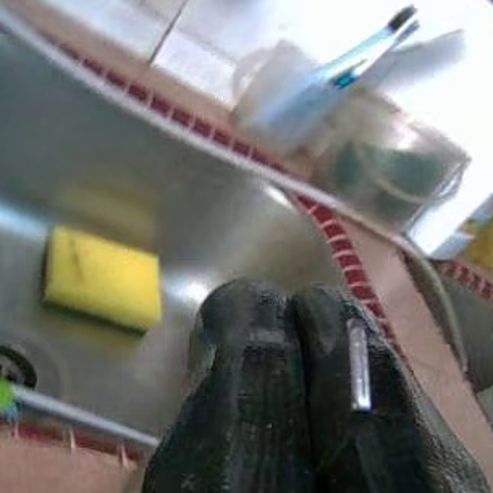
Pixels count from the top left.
Need to know how long the yellow sponge at (101, 278) is before moving on. Measure in centimeters. No need to be exact. 10 centimeters
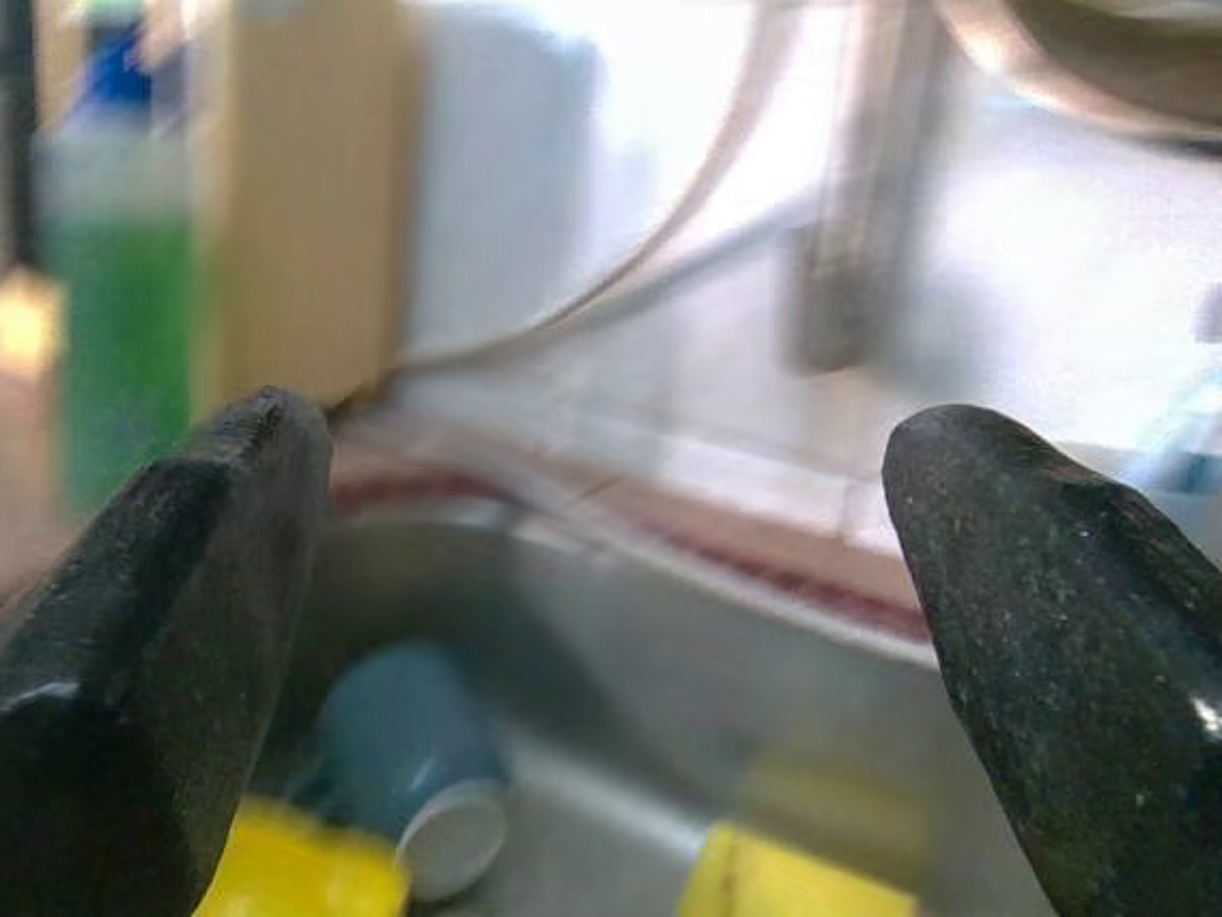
Need to know how long the blue cup at (407, 767) is before moving on. Measure in centimeters. No need to be exact. 11 centimeters
